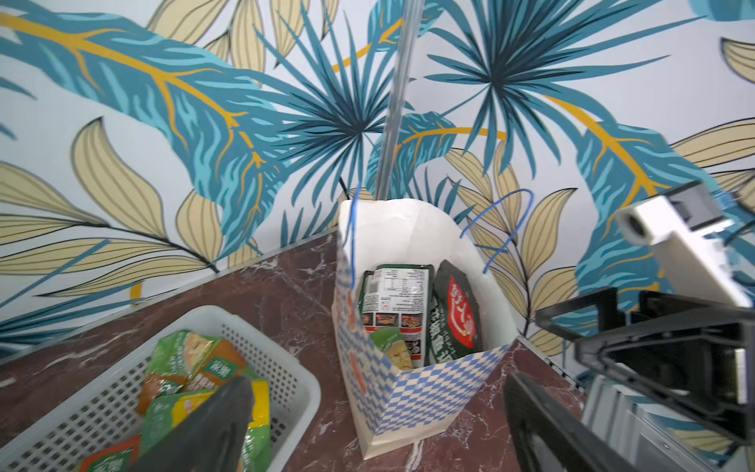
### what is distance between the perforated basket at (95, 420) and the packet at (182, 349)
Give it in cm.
11.2

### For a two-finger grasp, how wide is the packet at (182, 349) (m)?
0.059

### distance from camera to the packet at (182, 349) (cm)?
40.5

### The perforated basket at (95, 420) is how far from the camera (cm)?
34.8

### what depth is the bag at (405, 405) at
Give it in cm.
31.0

